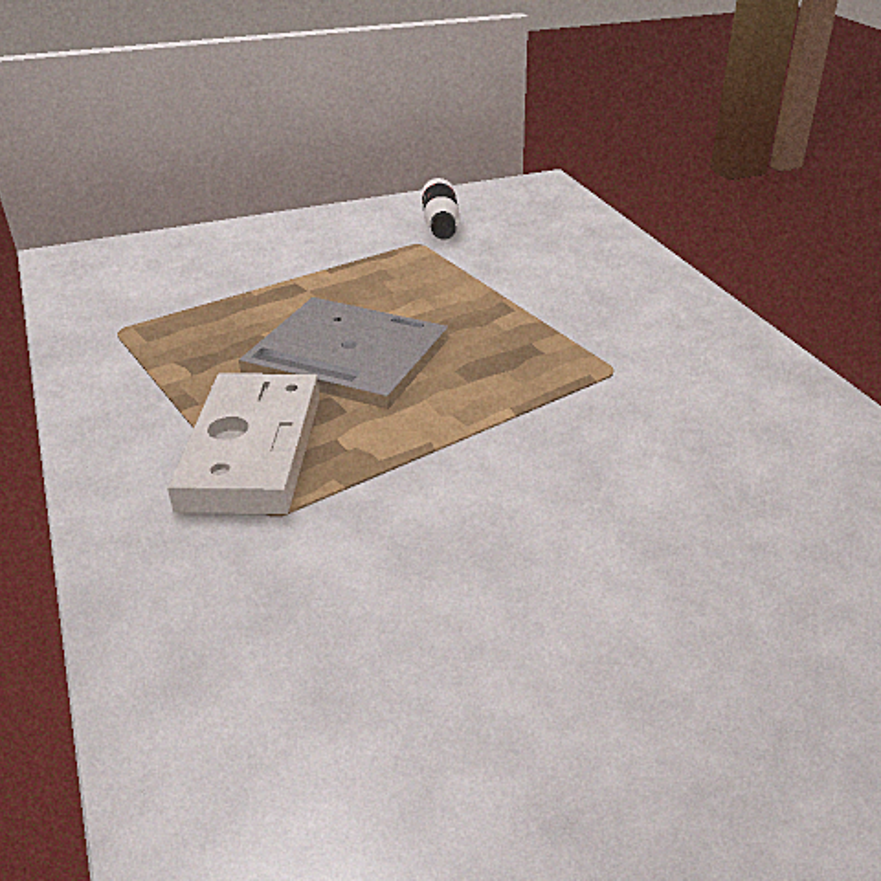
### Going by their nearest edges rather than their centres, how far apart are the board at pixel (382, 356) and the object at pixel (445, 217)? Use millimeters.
196

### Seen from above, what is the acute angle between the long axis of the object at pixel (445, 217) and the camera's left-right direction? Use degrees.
86

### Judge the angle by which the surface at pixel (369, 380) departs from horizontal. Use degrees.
2

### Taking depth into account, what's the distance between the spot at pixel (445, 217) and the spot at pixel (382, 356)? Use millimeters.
288

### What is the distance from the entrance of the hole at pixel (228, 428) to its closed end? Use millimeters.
14

